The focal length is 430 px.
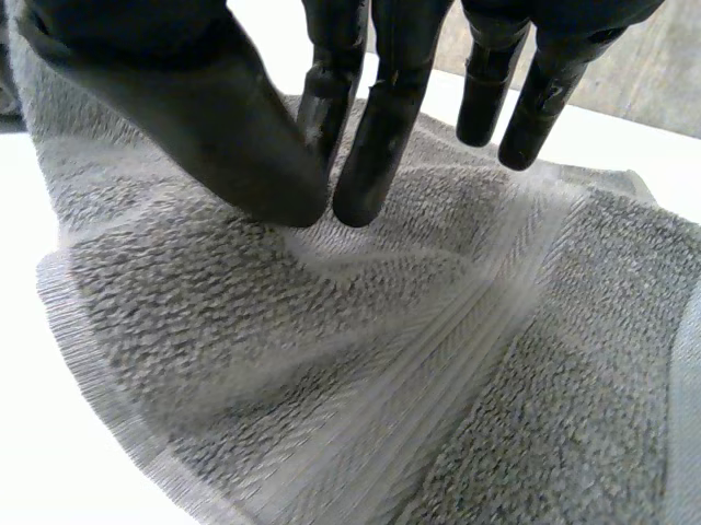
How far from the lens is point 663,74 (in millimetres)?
565

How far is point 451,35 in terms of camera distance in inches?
30.16

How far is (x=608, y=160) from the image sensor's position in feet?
1.64

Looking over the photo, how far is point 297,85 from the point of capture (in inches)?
25.85

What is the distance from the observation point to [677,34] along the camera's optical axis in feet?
1.78

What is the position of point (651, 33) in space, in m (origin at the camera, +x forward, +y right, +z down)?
(0.562, 0.400, -0.297)

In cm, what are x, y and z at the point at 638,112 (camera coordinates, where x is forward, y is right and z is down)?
(59.7, 40.7, -20.6)

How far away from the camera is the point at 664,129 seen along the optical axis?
0.58 metres

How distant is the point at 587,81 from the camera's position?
631mm

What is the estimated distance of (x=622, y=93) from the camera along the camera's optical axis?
1.980 ft

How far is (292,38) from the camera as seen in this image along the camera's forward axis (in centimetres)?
82.1

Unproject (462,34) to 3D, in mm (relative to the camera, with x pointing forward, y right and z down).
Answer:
(749, 203, -393)
